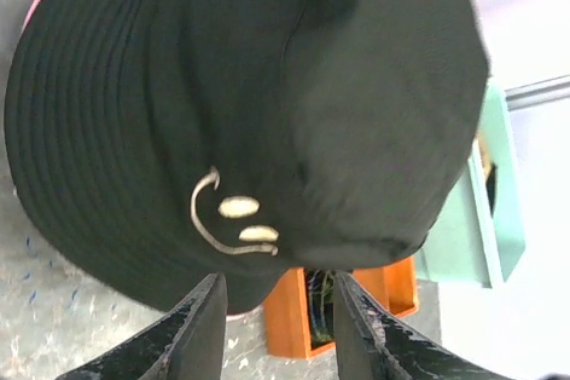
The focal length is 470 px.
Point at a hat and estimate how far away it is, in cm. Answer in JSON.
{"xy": [246, 104], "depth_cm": 17.2}
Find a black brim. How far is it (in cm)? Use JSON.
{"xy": [91, 183], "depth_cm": 22.1}
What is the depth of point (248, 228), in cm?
20.2
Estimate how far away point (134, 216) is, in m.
0.228
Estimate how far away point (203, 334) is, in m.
0.101
